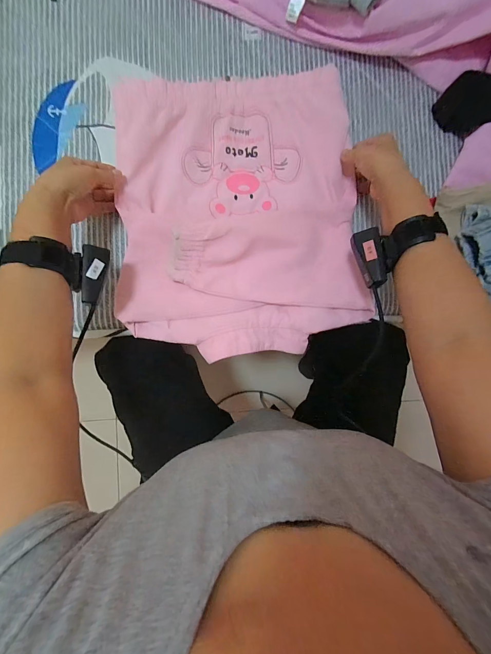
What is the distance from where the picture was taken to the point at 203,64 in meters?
0.447

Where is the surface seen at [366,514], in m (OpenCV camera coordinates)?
(0.092, 0.142, 0.216)

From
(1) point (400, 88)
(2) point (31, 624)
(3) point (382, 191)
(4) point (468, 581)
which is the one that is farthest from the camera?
(1) point (400, 88)

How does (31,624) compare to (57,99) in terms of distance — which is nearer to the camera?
(31,624)

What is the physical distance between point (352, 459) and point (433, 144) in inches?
20.53

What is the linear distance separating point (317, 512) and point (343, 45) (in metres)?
0.659

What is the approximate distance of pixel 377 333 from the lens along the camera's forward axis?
19.33 inches

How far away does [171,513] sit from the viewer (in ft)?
0.720

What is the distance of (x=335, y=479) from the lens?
249 mm

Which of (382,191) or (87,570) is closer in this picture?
(87,570)

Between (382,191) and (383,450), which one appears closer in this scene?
(383,450)

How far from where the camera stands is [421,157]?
1.546ft

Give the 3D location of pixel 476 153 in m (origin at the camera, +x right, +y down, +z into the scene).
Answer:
(0.368, -0.276, 0.452)

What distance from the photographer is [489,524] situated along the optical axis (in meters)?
0.183

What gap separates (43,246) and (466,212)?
1.791 ft

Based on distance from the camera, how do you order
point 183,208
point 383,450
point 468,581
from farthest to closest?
point 183,208 > point 383,450 > point 468,581

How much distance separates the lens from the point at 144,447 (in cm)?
46.3

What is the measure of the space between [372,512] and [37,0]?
789 millimetres

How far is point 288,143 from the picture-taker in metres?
0.434

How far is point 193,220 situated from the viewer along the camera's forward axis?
1.375 ft

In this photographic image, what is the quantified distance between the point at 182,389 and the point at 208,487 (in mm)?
277

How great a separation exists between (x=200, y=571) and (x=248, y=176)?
1.519ft

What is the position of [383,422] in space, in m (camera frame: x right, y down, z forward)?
(0.234, 0.163, 0.481)
